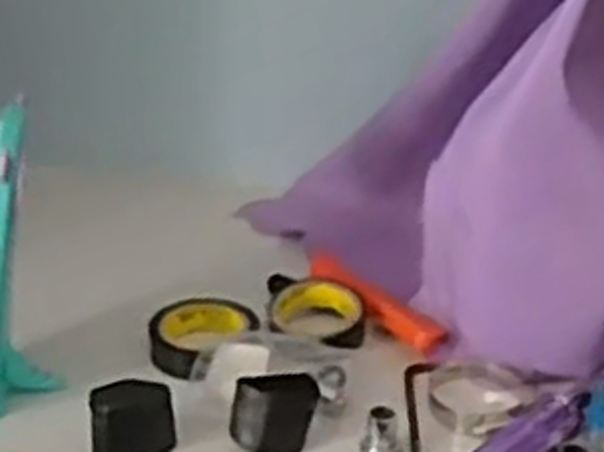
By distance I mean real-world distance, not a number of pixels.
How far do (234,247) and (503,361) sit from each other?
0.759ft

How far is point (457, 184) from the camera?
0.701 metres

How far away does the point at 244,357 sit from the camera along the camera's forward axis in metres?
0.702

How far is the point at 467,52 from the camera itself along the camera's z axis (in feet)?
2.605

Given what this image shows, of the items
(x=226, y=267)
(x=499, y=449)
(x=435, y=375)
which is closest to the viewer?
(x=499, y=449)

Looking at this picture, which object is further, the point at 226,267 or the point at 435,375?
the point at 226,267

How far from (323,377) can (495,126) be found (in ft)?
0.541

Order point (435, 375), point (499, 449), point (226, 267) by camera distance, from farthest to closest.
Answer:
point (226, 267) > point (435, 375) > point (499, 449)

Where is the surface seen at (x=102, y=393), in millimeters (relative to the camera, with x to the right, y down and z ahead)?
(-102, 86, 646)

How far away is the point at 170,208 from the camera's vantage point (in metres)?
0.936

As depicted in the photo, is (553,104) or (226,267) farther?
(226,267)

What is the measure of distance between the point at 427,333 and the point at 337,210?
0.623 feet

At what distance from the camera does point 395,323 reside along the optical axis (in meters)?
0.744

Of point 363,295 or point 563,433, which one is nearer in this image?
point 563,433

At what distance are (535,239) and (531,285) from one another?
0.088 feet

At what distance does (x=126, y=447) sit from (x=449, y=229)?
217mm

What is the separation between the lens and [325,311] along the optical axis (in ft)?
2.533

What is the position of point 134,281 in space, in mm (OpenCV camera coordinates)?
(-115, 38, 874)

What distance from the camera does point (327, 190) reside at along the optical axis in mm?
912

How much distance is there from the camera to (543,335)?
27.34 inches

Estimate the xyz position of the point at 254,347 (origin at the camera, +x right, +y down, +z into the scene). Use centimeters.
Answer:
(-2.7, 6.8, 70.6)

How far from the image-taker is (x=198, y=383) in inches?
26.99

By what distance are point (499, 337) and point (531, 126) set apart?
126 mm
